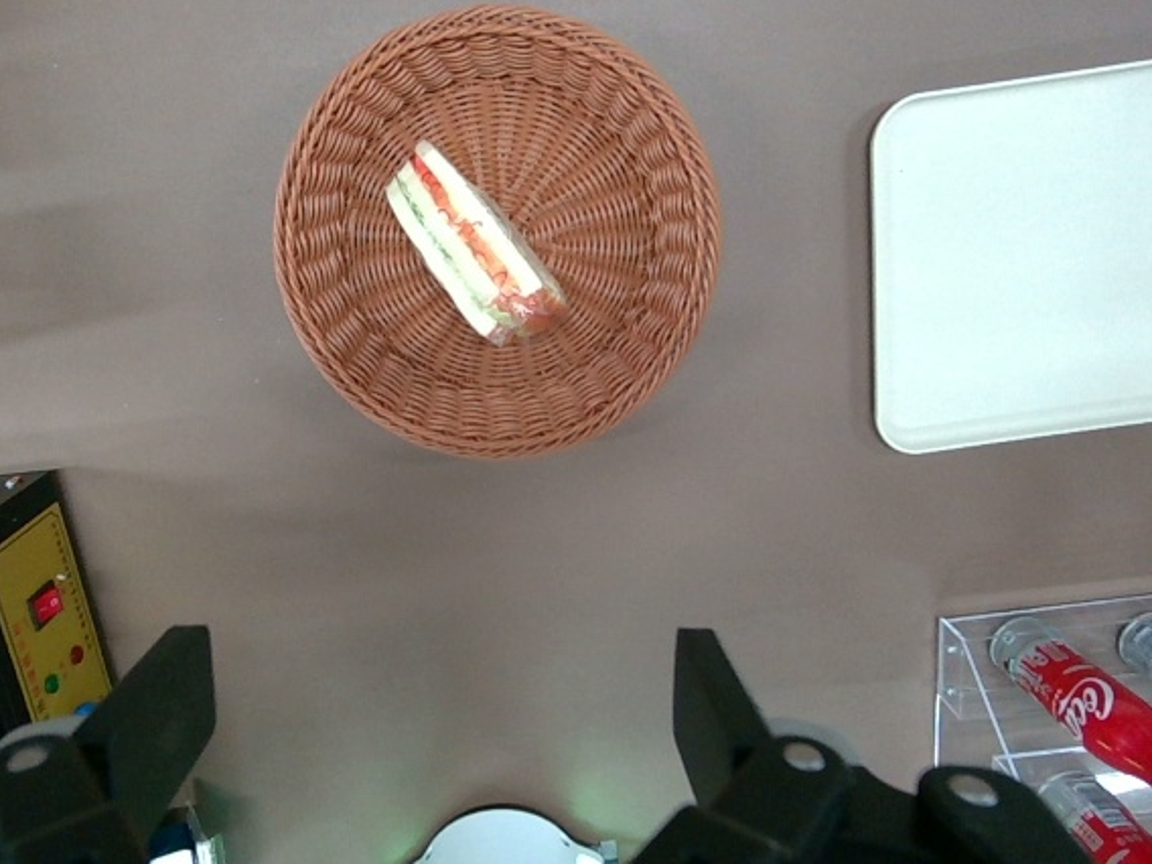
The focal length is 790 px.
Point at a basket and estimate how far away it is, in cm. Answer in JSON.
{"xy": [341, 278], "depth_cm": 55.7}
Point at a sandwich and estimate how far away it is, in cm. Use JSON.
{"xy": [469, 246], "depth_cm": 47.1}
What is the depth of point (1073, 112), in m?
0.547
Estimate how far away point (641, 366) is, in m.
0.549
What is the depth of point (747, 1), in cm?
52.9
